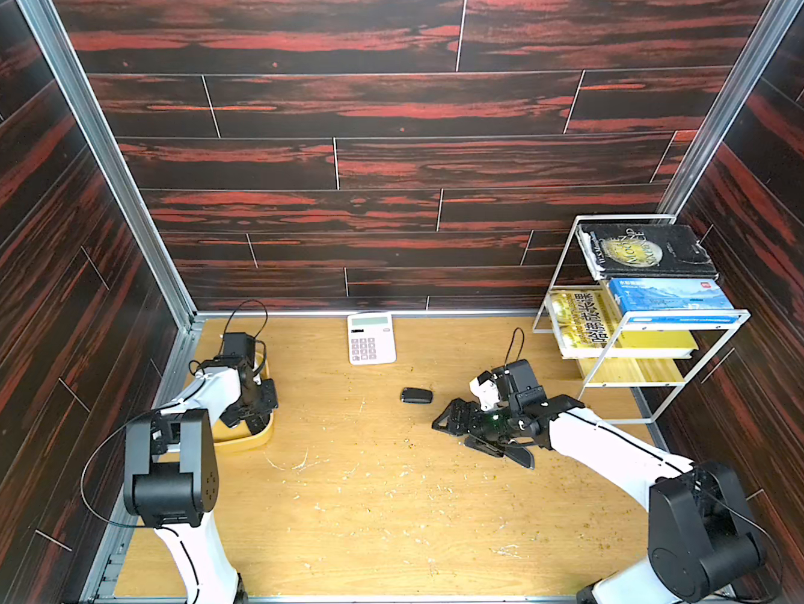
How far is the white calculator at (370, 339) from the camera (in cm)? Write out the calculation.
Actual size ≈ 11.7 cm
Edge pixels: (348, 339), (392, 339)
Apparent size = 392 - 348 = 44 px
Focal length ≈ 440 px
Distance = focal length · actual size / apparent size = 440 · 11.7 / 44 = 117.0 cm
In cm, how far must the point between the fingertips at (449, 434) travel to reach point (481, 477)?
13.0
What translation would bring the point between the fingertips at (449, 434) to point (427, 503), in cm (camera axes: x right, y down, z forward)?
-4.2, 14.2, 1.0
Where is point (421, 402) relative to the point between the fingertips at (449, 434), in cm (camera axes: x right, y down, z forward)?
-4.0, -4.8, 16.3
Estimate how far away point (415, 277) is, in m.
1.169
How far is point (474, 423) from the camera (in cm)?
79.4
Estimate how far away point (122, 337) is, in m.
0.987
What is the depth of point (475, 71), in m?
0.784
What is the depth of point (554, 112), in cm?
84.1
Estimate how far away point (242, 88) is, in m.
0.805
